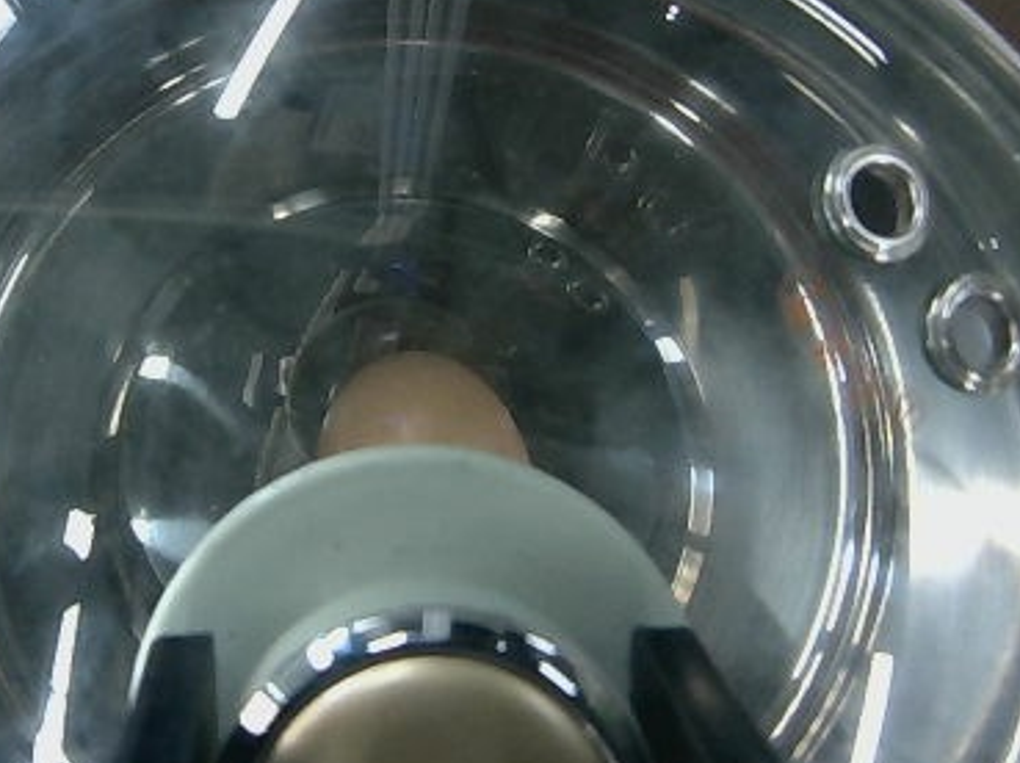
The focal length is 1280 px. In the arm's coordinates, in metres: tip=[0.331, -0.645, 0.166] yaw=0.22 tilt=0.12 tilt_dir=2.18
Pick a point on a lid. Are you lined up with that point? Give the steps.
Lid: pixel (67, 286)
Going straight down, the gripper lands at: (421, 701)
Offset right in the picture ~ -0.068 m
Offset up in the picture ~ 0.050 m
Picture right, in the arm's axes = (cos(yaw), sin(yaw)) = (cos(0.22), sin(0.22)) = (0.976, 0.218)
Picture up, in the arm's axes = (-sin(yaw), cos(yaw)) = (-0.218, 0.976)
Move = offset right * picture right + offset up * picture up = -0.068 * (0.976, 0.218) + 0.050 * (-0.218, 0.976) = (-0.077, 0.034) m
Goal = tip + move = (0.331, -0.645) + (-0.077, 0.034) = (0.254, -0.611) m
Length of the move = sqrt((-0.077)**2 + 0.034**2) = 0.084 m
Lined up (within 0.02 m)? 0.084 >= 0.02, so no
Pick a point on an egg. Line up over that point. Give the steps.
Egg: pixel (416, 404)
Going straight down, the gripper lands at: (421, 701)
Offset right in the picture ~ 0.003 m
Offset up in the picture ~ 0.025 m
Picture right, in the arm's axes = (cos(yaw), sin(yaw)) = (cos(0.22), sin(0.22)) = (0.976, 0.218)
Picture up, in the arm's axes = (-sin(yaw), cos(yaw)) = (-0.218, 0.976)
Move = offset right * picture right + offset up * picture up = 0.003 * (0.976, 0.218) + 0.025 * (-0.218, 0.976) = (-0.003, 0.025) m
Goal = tip + move = (0.331, -0.645) + (-0.003, 0.025) = (0.328, -0.620) m
Length of the move = sqrt((-0.003)**2 + 0.025**2) = 0.025 m
Lined up before the move (within 0.02 m)? 0.025 >= 0.02, so no
